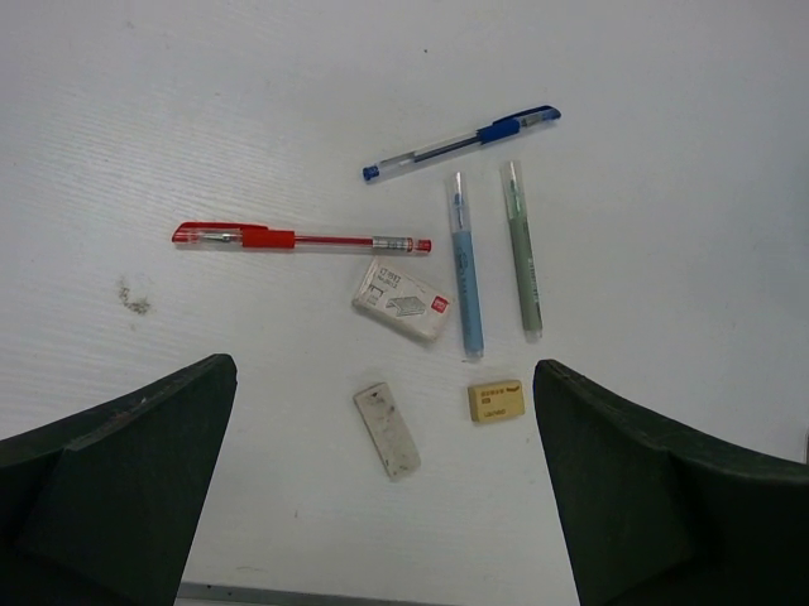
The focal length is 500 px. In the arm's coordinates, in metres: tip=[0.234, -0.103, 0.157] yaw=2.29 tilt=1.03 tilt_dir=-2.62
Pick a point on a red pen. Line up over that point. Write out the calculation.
Red pen: at (243, 234)
Spot straight below the gripper: (312, 368)
Gap right in the image ~ -0.042 m
Gap up in the image ~ 0.074 m
Image right, in the arm's axes = (cos(yaw), sin(yaw)) = (cos(2.29), sin(2.29)) = (-0.659, 0.752)
Image up, in the arm's axes = (-sin(yaw), cos(yaw)) = (-0.752, -0.659)
Move = gap right * image right + gap up * image up = -0.042 * (-0.659, 0.752) + 0.074 * (-0.752, -0.659) = (-0.028, -0.080) m
Target = tip + move = (0.234, -0.103) + (-0.028, -0.080) = (0.206, -0.183) m
Length of the move = sqrt((-0.028)**2 + (-0.080)**2) = 0.085 m
Lined up before the move (within 0.02 m)? 0.085 >= 0.02, so no
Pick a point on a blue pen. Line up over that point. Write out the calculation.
Blue pen: at (459, 211)
Spot straight below the gripper: (312, 368)
Gap right in the image ~ 0.090 m
Gap up in the image ~ 0.099 m
Image right, in the arm's axes = (cos(yaw), sin(yaw)) = (cos(2.29), sin(2.29)) = (-0.659, 0.752)
Image up, in the arm's axes = (-sin(yaw), cos(yaw)) = (-0.752, -0.659)
Move = gap right * image right + gap up * image up = 0.090 * (-0.659, 0.752) + 0.099 * (-0.752, -0.659) = (-0.134, 0.002) m
Target = tip + move = (0.234, -0.103) + (-0.134, 0.002) = (0.100, -0.101) m
Length of the move = sqrt((-0.134)**2 + 0.002**2) = 0.134 m
Lined up before the move (within 0.02 m)? 0.134 >= 0.02, so no
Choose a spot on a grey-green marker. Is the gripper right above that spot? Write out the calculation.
Grey-green marker: at (512, 173)
Spot straight below the gripper: (312, 368)
Gap right in the image ~ 0.130 m
Gap up in the image ~ 0.131 m
Image right, in the arm's axes = (cos(yaw), sin(yaw)) = (cos(2.29), sin(2.29)) = (-0.659, 0.752)
Image up, in the arm's axes = (-sin(yaw), cos(yaw)) = (-0.752, -0.659)
Move = gap right * image right + gap up * image up = 0.130 * (-0.659, 0.752) + 0.131 * (-0.752, -0.659) = (-0.184, 0.011) m
Target = tip + move = (0.234, -0.103) + (-0.184, 0.011) = (0.050, -0.092) m
Length of the move = sqrt((-0.184)**2 + 0.011**2) = 0.184 m
Lined up (within 0.02 m)? 0.184 >= 0.02, so no
